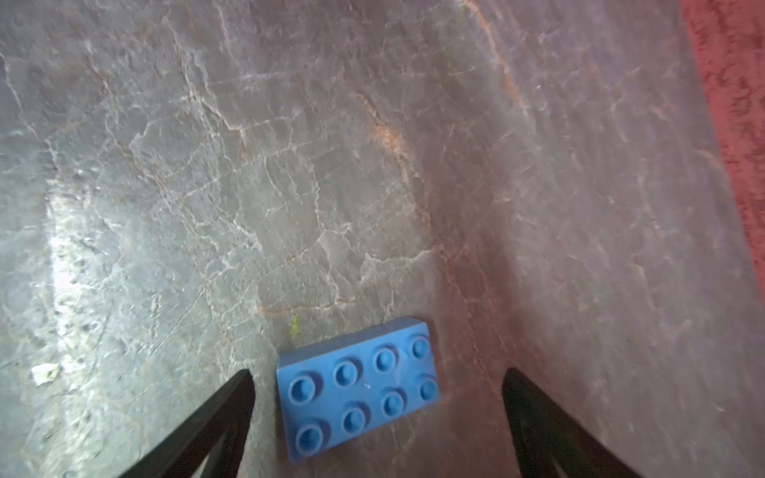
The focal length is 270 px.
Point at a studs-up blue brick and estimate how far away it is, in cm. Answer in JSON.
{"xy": [352, 382], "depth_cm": 10.5}
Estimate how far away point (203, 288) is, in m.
0.110
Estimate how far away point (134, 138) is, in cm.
10.9
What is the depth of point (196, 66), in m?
0.120
